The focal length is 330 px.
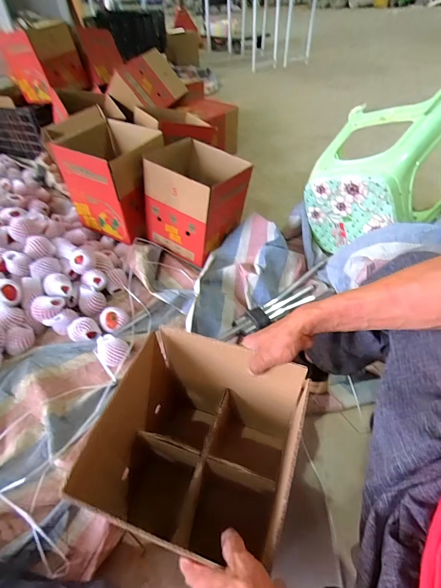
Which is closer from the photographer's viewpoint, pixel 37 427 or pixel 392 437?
pixel 392 437

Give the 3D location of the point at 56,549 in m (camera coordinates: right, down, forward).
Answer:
(-0.279, 0.437, 0.563)

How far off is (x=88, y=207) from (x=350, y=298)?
101.2 centimetres

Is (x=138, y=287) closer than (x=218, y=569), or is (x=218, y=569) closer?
(x=218, y=569)

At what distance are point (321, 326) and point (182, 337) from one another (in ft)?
0.707

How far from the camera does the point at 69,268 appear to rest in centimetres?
103.0

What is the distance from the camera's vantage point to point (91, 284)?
981 millimetres

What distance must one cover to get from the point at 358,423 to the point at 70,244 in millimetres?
942

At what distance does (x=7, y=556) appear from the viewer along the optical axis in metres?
0.562

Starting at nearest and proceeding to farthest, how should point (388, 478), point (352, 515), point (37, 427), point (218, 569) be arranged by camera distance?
point (218, 569) < point (388, 478) < point (352, 515) < point (37, 427)

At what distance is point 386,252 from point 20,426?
95.4 centimetres

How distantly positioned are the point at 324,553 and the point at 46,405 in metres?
0.633

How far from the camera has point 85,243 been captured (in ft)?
3.643

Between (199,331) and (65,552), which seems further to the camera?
(199,331)

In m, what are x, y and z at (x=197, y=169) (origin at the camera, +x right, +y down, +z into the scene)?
(-0.085, -0.451, 1.197)

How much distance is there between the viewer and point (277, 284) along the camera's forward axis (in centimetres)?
105.7

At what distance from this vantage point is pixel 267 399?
56.9cm

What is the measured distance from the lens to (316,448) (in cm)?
73.0

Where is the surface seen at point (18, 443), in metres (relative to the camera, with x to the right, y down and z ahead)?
(-0.432, 0.320, 0.703)

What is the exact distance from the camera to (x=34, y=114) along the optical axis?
1.681 metres

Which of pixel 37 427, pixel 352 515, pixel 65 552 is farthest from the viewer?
pixel 37 427

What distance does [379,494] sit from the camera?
37.9 centimetres

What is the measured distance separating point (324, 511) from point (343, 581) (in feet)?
0.349
